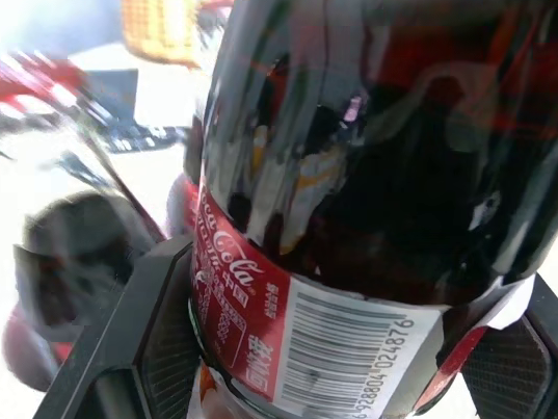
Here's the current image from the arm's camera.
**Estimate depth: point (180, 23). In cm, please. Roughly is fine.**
Around 52 cm.

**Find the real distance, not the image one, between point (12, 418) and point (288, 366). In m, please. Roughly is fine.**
Approximately 0.12 m.

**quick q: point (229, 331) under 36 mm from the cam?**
no

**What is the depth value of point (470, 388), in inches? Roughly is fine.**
3 in.

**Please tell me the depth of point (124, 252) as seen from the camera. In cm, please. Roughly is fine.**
About 13 cm from the camera.

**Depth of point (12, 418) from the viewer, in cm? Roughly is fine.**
Estimated at 13 cm.

